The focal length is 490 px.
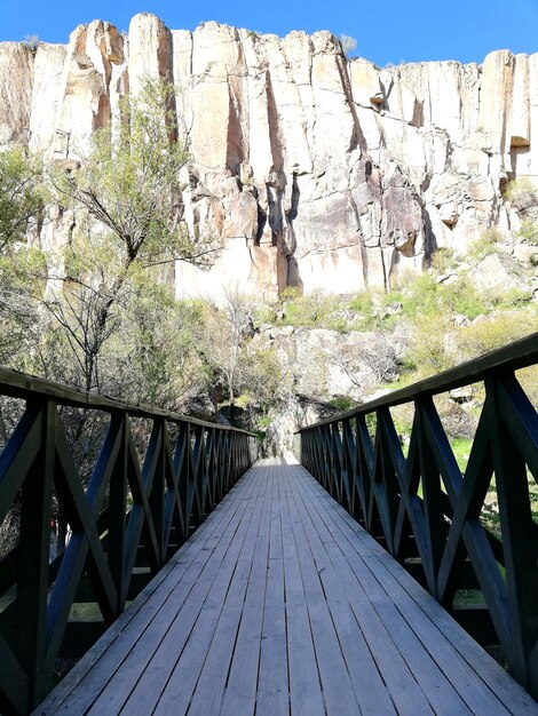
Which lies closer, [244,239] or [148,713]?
[148,713]

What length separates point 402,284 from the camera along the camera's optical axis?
3881 centimetres

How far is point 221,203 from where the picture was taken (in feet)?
122

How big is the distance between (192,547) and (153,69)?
45341 millimetres

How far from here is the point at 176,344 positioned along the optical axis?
556 inches

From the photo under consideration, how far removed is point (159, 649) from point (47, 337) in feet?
20.6

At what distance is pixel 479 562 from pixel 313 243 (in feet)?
128

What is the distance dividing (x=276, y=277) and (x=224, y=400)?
46.2ft

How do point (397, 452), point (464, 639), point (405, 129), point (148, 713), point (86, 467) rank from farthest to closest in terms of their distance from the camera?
1. point (405, 129)
2. point (86, 467)
3. point (397, 452)
4. point (464, 639)
5. point (148, 713)

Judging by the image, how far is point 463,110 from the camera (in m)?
45.7

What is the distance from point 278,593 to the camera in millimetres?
2465

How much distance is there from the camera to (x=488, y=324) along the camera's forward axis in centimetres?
2406

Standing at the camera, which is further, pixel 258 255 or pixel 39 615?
pixel 258 255

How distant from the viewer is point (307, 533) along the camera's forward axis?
3.96m

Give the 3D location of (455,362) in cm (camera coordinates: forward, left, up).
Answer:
(2314, -884, -19)

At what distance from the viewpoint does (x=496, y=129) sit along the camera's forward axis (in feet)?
144

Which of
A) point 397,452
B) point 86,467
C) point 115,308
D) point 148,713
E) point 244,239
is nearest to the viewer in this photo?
point 148,713

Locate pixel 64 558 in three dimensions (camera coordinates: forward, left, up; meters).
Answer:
(1.68, 0.71, -0.69)

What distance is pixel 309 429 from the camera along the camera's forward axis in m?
9.30

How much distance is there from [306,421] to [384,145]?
2916 centimetres

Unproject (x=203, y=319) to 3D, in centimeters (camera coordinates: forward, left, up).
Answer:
(2600, 351, 205)

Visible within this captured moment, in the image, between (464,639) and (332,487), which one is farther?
(332,487)

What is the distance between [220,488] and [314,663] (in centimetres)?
498
